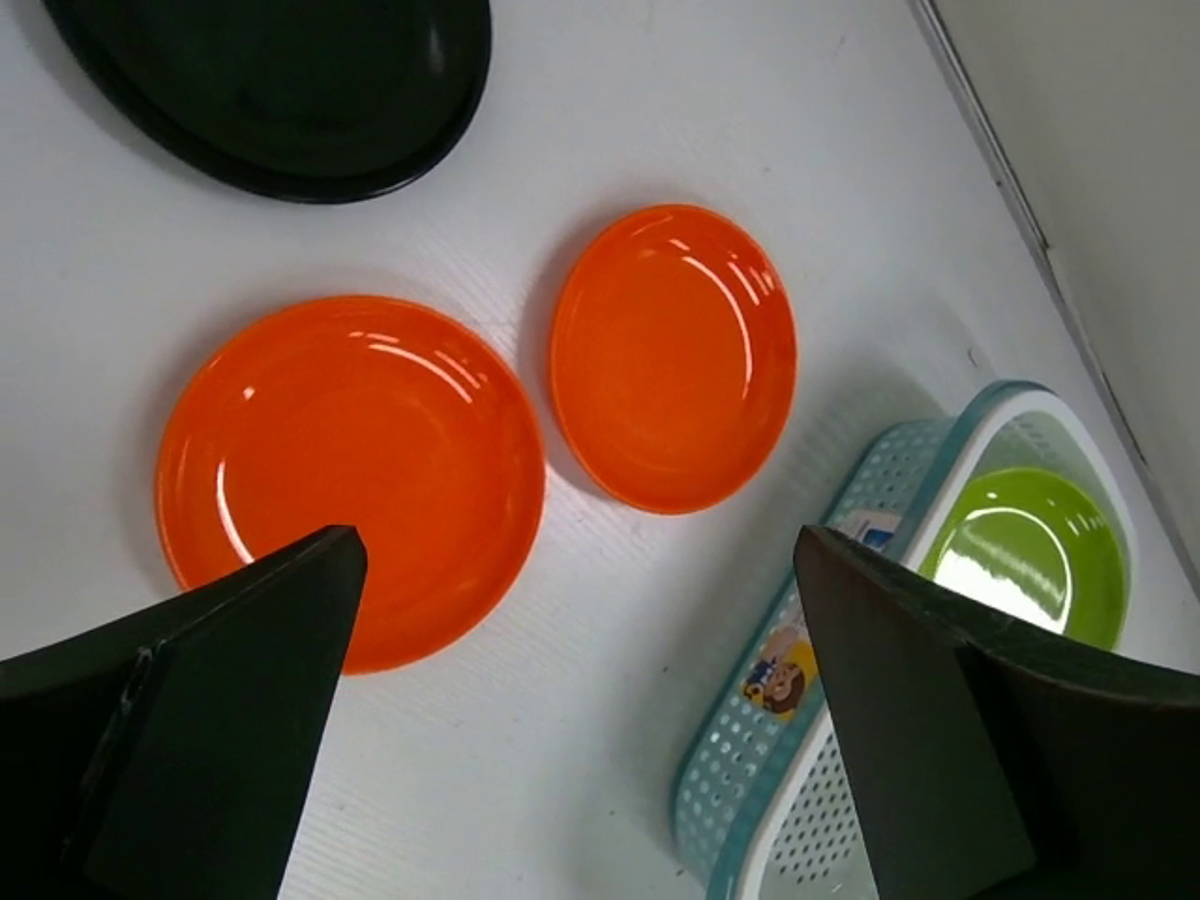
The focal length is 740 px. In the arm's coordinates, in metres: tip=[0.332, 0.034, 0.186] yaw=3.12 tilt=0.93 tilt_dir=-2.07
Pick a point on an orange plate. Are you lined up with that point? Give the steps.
Orange plate: at (351, 411)
Going straight down, the gripper lands at: (368, 466)
Gap right in the image ≈ -0.005 m
Gap up in the image ≈ 0.023 m
Image right, in the arm's axes = (cos(yaw), sin(yaw)) = (cos(3.12), sin(3.12)) = (-1.000, 0.022)
Image up, in the arm's axes = (-sin(yaw), cos(yaw)) = (-0.022, -1.000)
Move = gap right · image right + gap up · image up = -0.005 · (-1.000, 0.022) + 0.023 · (-0.022, -1.000) = (0.004, -0.023) m
Goal = tip + move = (0.332, 0.034) + (0.004, -0.023) = (0.336, 0.011) m
Length of the move = √(0.004² + (-0.023)²) = 0.023 m
Lined up (within 0.02 m)? 0.023 ≥ 0.02, so no
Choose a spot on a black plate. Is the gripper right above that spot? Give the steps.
Black plate: at (306, 102)
Going straight down, the gripper lands at: (368, 466)
Gap right in the image ≈ -0.019 m
Gap up in the image ≈ 0.138 m
Image right, in the arm's axes = (cos(yaw), sin(yaw)) = (cos(3.12), sin(3.12)) = (-1.000, 0.022)
Image up, in the arm's axes = (-sin(yaw), cos(yaw)) = (-0.022, -1.000)
Move = gap right · image right + gap up · image up = -0.019 · (-1.000, 0.022) + 0.138 · (-0.022, -1.000) = (0.016, -0.138) m
Goal = tip + move = (0.332, 0.034) + (0.016, -0.138) = (0.348, -0.104) m
Length of the move = √(0.016² + (-0.138)²) = 0.139 m
Lined up (within 0.02 m)? 0.139 ≥ 0.02, so no
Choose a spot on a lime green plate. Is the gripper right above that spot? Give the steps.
Lime green plate: at (1026, 544)
Going straight down, the gripper lands at: (368, 466)
Gap right in the image ≈ 0.402 m
Gap up in the image ≈ -0.071 m
Image right, in the arm's axes = (cos(yaw), sin(yaw)) = (cos(3.12), sin(3.12)) = (-1.000, 0.022)
Image up, in the arm's axes = (-sin(yaw), cos(yaw)) = (-0.022, -1.000)
Move = gap right · image right + gap up · image up = 0.402 · (-1.000, 0.022) + (-0.071) · (-0.022, -1.000) = (-0.400, 0.080) m
Goal = tip + move = (0.332, 0.034) + (-0.400, 0.080) = (-0.068, 0.114) m
Length of the move = √((-0.400)² + 0.080²) = 0.408 m
Lined up (within 0.02 m)? 0.408 ≥ 0.02, so no
